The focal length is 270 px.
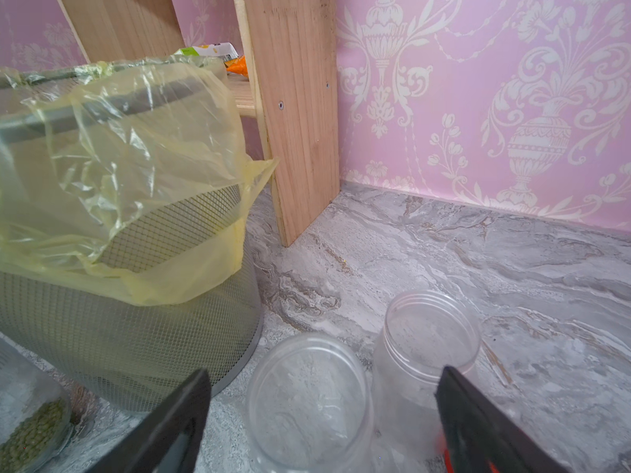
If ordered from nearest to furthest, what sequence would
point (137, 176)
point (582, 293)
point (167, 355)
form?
1. point (137, 176)
2. point (167, 355)
3. point (582, 293)

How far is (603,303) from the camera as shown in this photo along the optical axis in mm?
328

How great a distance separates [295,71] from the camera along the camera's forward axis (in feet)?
1.181

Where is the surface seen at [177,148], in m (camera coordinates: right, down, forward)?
(-0.071, -0.042, 0.137)

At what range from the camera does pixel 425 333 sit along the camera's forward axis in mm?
188

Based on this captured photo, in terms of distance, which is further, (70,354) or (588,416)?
(588,416)

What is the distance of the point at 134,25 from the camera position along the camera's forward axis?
20.08 inches

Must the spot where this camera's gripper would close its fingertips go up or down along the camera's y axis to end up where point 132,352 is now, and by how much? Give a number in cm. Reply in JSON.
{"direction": "down", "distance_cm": 3.3}

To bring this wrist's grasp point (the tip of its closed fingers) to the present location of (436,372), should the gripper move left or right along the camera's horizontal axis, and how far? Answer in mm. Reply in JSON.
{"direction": "right", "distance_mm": 73}

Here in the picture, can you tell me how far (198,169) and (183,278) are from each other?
0.077 m

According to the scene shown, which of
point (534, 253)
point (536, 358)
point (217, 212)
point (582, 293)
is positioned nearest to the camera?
point (217, 212)

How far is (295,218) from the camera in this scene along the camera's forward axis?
1.494ft

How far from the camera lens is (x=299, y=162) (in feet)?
1.389

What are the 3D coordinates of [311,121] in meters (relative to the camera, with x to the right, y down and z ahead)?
(-0.006, -0.173, 0.425)

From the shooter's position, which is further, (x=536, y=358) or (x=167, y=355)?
(x=536, y=358)

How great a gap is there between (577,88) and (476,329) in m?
0.433

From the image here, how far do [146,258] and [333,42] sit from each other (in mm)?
427

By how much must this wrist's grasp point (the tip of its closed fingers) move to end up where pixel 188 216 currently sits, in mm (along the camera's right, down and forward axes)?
(-80, -61, 67)

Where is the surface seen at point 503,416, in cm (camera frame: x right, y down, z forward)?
(5.1, 4.5, 7.1)

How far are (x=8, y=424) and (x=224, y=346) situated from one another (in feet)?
0.642

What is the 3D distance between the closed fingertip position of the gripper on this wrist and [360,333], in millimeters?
245

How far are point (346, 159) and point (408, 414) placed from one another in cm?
52.7

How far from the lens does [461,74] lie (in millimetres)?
438

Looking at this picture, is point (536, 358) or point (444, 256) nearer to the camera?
point (536, 358)

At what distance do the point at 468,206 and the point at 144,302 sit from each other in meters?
0.541

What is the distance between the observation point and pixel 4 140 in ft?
0.336

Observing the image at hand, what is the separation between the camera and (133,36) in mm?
512
